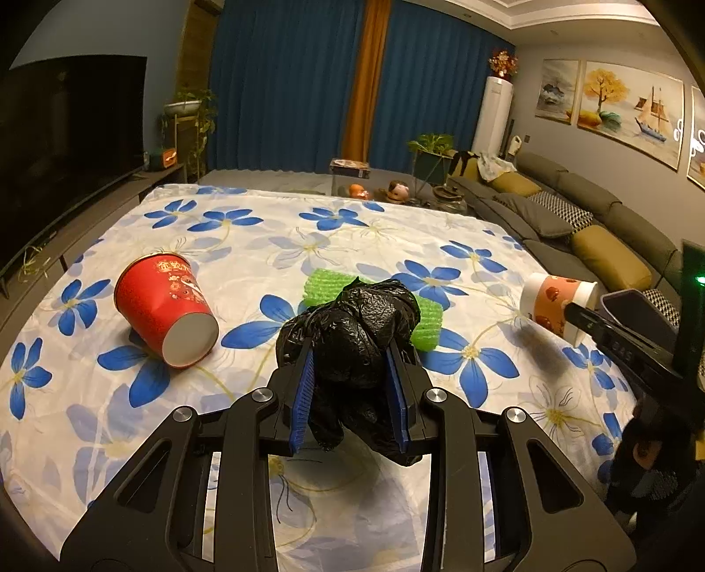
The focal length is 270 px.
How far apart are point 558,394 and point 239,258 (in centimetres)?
38.8

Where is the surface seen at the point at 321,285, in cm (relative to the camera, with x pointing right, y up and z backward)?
(-2.4, -0.4, -23.5)

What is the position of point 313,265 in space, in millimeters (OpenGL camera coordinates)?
(-43, 18, -313)

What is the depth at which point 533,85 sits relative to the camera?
1950 millimetres

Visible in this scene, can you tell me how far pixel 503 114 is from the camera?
2.376m

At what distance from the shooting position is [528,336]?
0.262 meters

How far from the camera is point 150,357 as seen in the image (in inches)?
6.73

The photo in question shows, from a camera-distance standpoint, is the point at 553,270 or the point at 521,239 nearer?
the point at 553,270

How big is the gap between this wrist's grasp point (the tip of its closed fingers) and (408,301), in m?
0.039

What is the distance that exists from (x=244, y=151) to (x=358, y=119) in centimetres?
140.9

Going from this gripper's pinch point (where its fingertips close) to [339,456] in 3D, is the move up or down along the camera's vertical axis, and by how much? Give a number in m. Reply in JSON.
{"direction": "down", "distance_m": 0.077}

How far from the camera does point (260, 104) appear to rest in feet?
8.158

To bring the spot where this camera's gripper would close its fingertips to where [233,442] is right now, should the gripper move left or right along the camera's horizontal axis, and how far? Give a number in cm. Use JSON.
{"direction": "left", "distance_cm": 2.9}

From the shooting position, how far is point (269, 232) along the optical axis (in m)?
0.364

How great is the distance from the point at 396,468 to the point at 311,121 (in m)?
3.241

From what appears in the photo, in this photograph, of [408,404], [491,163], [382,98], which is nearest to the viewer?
[408,404]

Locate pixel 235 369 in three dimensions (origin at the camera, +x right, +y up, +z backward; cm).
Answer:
(-8.7, -6.8, -18.5)

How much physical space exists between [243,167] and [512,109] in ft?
11.525

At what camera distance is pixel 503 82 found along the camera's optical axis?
2.133m

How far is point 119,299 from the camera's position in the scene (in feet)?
0.525

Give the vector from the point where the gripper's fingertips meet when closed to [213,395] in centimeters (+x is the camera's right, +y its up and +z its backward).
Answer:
(-9.7, -4.7, -3.2)

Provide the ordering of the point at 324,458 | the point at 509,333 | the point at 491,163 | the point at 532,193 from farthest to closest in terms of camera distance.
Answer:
the point at 491,163 → the point at 532,193 → the point at 509,333 → the point at 324,458

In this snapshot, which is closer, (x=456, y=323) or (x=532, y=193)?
(x=456, y=323)

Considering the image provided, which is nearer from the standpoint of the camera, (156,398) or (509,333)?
(156,398)

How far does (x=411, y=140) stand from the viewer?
114.15 inches

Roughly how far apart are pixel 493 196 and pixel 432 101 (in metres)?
1.643

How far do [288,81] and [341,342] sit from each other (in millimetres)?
3281
